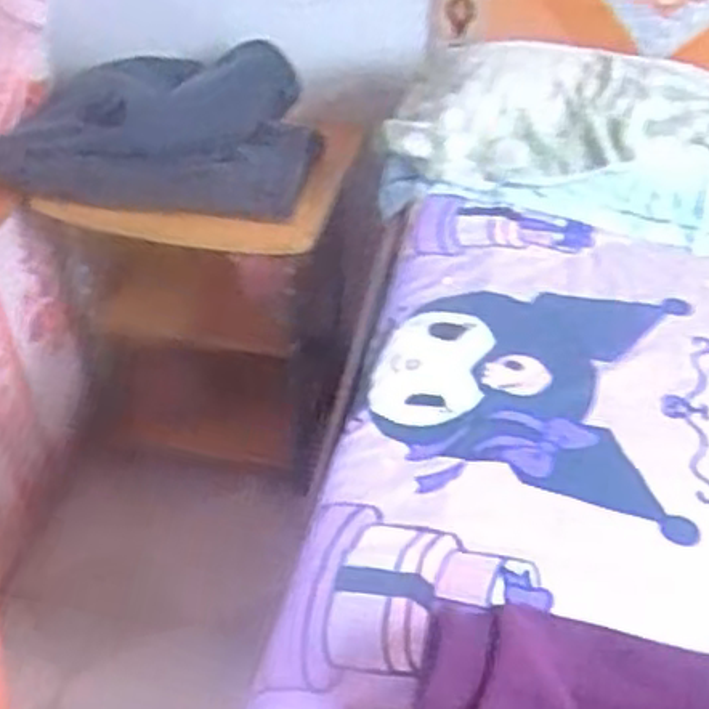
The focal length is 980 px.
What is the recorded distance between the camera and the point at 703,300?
1.061m

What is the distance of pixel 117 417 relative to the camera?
5.417ft

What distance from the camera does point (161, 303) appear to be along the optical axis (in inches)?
61.87

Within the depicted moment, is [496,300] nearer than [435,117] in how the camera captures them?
Yes

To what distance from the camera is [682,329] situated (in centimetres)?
101.8

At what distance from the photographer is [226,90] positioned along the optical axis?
1444mm

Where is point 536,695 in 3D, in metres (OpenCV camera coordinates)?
(0.121, 0.227, 0.631)

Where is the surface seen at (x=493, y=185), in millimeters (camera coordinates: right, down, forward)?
(176, -212, 1237)

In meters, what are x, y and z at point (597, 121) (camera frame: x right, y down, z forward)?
(0.304, -0.291, 1.219)

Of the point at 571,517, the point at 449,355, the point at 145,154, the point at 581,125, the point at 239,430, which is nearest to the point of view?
the point at 571,517

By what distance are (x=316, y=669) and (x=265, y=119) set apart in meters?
0.936

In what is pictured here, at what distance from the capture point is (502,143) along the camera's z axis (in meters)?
1.226

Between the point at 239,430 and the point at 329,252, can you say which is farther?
the point at 239,430

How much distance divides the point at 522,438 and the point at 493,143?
1.551 feet

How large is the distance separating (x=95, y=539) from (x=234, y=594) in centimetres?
25.1

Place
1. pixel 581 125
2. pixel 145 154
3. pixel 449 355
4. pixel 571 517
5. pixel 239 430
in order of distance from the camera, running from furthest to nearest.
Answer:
pixel 239 430 > pixel 145 154 > pixel 581 125 > pixel 449 355 > pixel 571 517

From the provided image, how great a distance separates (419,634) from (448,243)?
1.800 feet

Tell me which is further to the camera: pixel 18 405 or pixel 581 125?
pixel 18 405

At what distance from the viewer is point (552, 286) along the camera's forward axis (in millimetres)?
1087

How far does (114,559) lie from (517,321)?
2.978 ft

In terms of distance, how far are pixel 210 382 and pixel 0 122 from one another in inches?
19.13

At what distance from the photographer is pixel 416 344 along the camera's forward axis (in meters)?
1.013

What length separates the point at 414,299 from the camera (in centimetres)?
106.4
